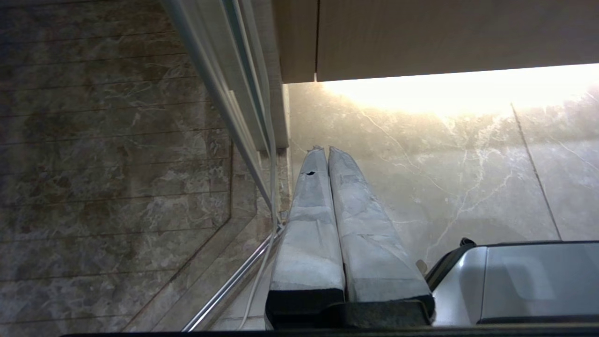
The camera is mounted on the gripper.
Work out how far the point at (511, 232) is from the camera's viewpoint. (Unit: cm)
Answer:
19.0
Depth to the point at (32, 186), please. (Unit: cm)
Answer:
20.9
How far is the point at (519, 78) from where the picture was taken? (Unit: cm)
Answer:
22.4
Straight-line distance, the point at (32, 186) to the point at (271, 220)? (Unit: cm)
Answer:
16.6
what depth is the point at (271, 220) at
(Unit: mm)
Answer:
202
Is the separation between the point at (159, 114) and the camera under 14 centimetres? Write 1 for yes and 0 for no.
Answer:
0
